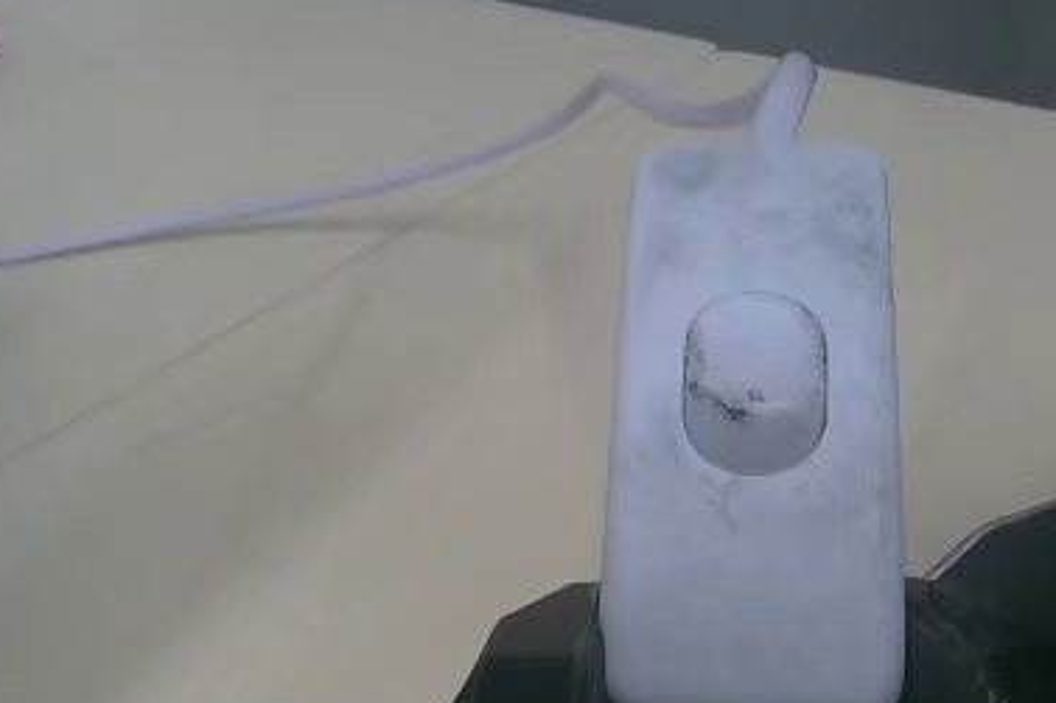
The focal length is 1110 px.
How wide does the hand have to open to take the switch at (757, 446) (m)? A rough figure will do.
=> Approximately 0.01 m
